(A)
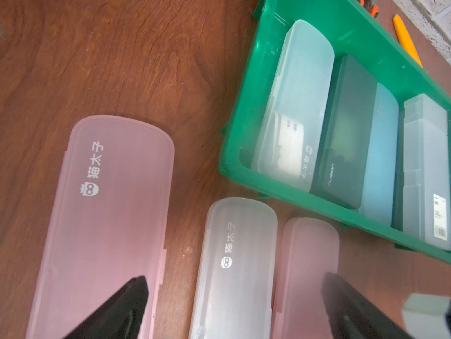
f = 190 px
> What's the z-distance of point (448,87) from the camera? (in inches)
~17.3 inches.
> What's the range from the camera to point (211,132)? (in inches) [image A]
~7.9 inches.
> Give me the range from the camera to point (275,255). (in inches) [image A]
~8.3 inches.
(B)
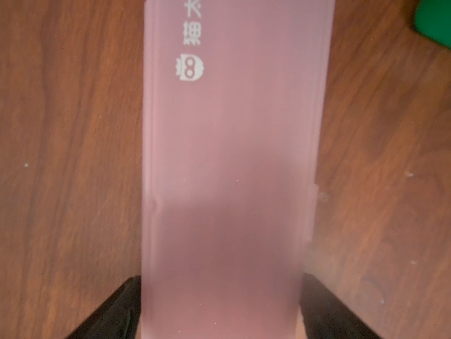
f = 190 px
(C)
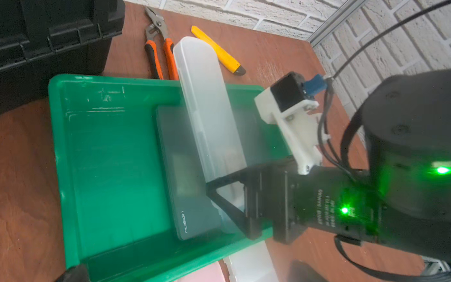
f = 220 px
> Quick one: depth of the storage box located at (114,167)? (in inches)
~11.1 inches.
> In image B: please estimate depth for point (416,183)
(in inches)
~3.9 inches.
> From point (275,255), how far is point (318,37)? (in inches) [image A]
~10.6 inches.
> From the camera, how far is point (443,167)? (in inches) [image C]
~5.2 inches.
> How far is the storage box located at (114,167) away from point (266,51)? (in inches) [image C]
~21.2 inches.
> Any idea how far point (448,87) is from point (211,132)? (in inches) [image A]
~25.0 inches.
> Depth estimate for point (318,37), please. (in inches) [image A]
~9.9 inches.
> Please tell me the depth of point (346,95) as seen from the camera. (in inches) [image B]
~3.7 inches.
